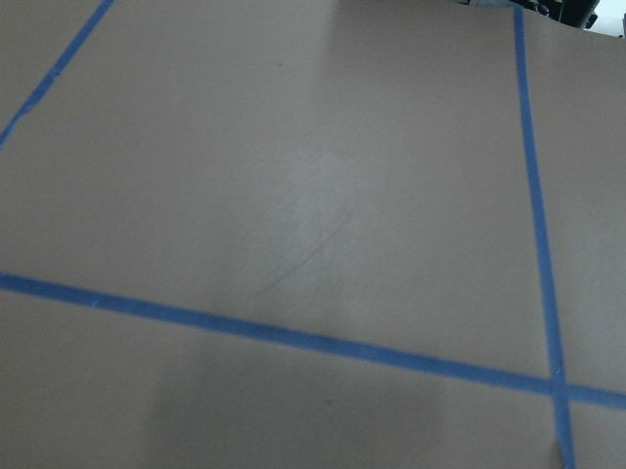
> is the point at 202,319 closer than 0.4 m to the camera
Write 1 for yes and 0 for no.
1
> Who's closer to the camera, the point at 148,429 or the point at 72,278?
The point at 148,429
> Where along the depth axis is the point at 22,62, counting from the camera?
0.369 m
> Depth estimate for the point at 230,438, please.
0.242 m
> The point at 141,118 is how far from the camera?
0.351 m
> Let me know the depth of the point at 539,384.
0.278 m
